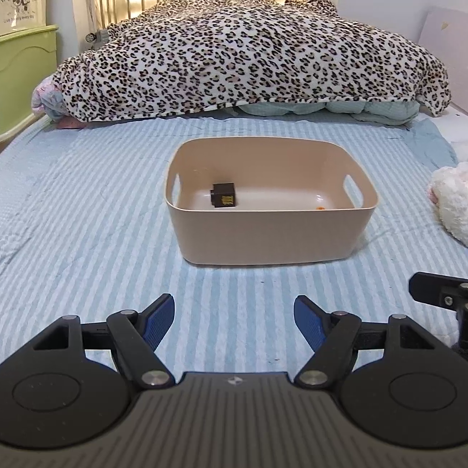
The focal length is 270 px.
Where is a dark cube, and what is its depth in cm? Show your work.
Position in the image: (224, 194)
Opposite edges: (210, 196), (235, 194)
Span in pixels = √((235 − 210)² + (196 − 194)²) = 25 px
Actual span ≈ 4.4 cm
Depth = focal length × actual span / span in pixels = 270 × 4.4 / 25 = 47.5 cm
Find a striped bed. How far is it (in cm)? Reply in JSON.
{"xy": [54, 230], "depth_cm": 43.8}
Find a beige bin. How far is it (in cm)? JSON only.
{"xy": [270, 230], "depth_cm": 33.0}
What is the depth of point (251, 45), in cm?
64.3
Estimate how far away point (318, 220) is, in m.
0.320
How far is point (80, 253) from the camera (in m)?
0.402
